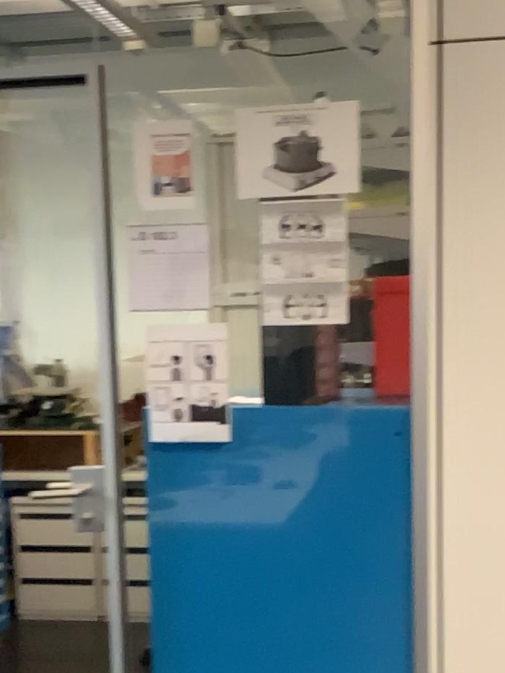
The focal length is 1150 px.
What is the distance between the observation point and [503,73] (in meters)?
2.73

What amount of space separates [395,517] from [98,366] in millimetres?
838

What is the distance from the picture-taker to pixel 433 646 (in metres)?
2.79

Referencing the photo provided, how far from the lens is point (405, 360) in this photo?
2.80 meters

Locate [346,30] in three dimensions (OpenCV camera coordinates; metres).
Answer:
(0.28, -0.89, 3.50)

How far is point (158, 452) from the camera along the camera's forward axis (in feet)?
9.66

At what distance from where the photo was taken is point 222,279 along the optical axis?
289 cm

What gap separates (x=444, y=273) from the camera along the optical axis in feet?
9.11

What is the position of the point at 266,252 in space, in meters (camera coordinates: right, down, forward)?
(0.03, -0.20, 2.84)

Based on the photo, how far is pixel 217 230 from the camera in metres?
2.88

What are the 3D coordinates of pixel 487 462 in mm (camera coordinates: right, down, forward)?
(567, 304, 2765)

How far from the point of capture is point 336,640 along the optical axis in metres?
2.87

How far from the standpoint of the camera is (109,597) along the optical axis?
290cm
